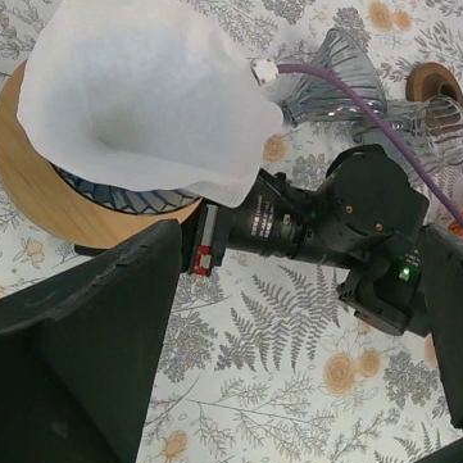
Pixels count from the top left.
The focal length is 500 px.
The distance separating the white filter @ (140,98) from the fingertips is 11 cm.
